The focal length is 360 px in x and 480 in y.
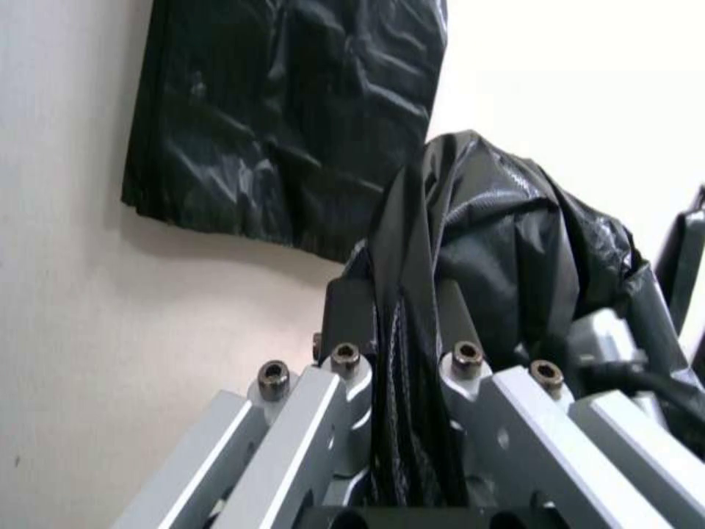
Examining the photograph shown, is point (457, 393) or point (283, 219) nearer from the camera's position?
point (457, 393)

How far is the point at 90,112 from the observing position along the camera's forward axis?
31.5 cm

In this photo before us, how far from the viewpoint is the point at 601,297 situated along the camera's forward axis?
191 mm

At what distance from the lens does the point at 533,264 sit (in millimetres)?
169

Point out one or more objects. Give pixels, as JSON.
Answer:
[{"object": "film", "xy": [410, 353]}]

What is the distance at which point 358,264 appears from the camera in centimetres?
14.2

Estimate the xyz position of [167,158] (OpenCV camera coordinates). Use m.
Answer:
(-0.163, -0.072, 0.316)

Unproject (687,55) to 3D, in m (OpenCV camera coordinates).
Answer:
(0.828, -0.392, 0.875)

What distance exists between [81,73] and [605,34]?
2.782ft

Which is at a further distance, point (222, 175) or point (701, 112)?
point (701, 112)

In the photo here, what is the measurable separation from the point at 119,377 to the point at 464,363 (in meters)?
0.401

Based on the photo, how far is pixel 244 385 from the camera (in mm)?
456

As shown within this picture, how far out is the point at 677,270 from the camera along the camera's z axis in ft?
3.555

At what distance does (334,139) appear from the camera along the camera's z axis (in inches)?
15.51

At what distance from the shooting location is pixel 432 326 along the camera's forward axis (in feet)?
0.364

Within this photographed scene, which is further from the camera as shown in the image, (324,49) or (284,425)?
(324,49)

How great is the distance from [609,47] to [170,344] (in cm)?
87.2

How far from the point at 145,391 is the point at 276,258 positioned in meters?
0.182
